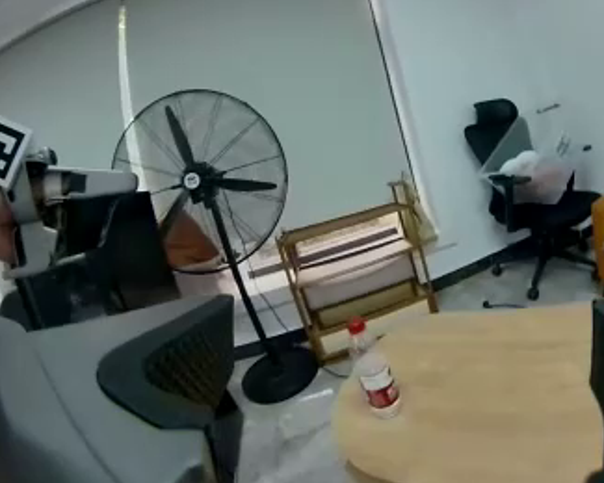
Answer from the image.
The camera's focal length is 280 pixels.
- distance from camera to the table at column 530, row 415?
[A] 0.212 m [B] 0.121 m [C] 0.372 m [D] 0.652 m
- C
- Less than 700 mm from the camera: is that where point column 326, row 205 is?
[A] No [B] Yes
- A
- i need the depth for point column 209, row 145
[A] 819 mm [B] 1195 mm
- B
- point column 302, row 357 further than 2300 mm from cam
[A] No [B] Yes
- A
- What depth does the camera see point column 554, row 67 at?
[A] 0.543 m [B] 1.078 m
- B
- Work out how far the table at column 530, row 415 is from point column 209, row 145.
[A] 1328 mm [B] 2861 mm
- A
